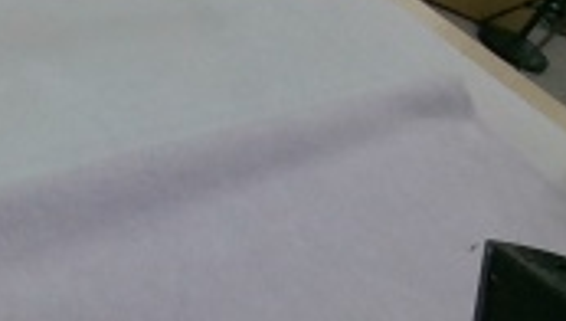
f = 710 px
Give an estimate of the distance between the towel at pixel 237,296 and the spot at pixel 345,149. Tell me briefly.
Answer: It's about 130 mm.
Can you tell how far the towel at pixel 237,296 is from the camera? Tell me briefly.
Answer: About 240 mm.
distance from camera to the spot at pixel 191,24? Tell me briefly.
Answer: 380 mm or so.
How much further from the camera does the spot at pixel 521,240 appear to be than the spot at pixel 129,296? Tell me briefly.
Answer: It's 146 mm deeper.
